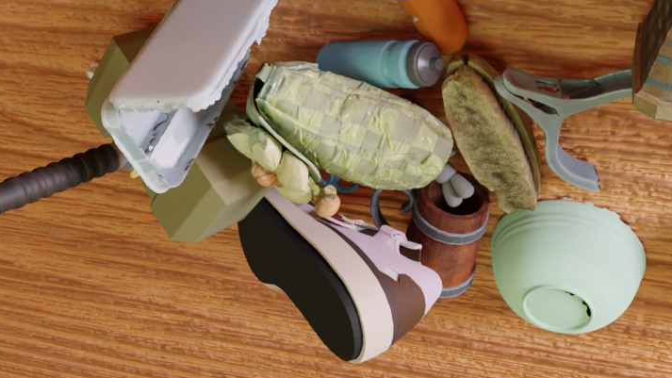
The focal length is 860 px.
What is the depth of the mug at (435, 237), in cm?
85.1
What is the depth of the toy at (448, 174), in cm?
79.7
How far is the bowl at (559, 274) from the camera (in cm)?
83.8
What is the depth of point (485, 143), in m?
0.741
